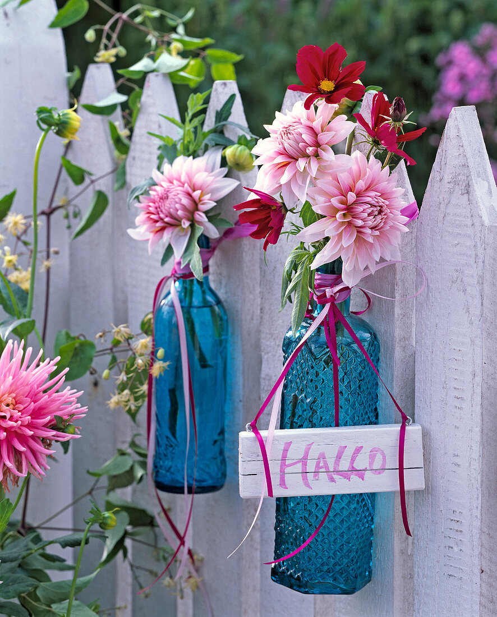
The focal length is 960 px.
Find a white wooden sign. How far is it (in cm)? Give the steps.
Pixel: (333, 461)
Opposite edges: (239, 466), (422, 455)
Apparent span = sqrt((422 - 239)**2 + (466 - 455)**2) = 183 px
Actual span ~ 13.8 cm
Depth = focal length * actual span / apparent span = 960 * 13.8 / 183 = 72.4 cm
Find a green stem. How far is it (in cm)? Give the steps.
Pixel: (35, 221)
Opposite edges: (30, 315), (46, 128)
Apparent span = sqrt((46 - 30)**2 + (315 - 128)**2) = 188 px
Actual span ~ 16.9 cm
Depth = focal length * actual span / apparent span = 960 * 16.9 / 188 = 86.3 cm
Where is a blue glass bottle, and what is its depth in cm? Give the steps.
Pixel: (315, 411)
Opposite edges: (320, 591), (337, 304)
Apparent span = sqrt((337 - 320)**2 + (591 - 304)**2) = 288 px
Actual span ~ 22.7 cm
Depth = focal length * actual span / apparent span = 960 * 22.7 / 288 = 75.7 cm
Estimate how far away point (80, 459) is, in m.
1.11
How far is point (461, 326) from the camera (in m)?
0.71
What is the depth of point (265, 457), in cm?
71.4
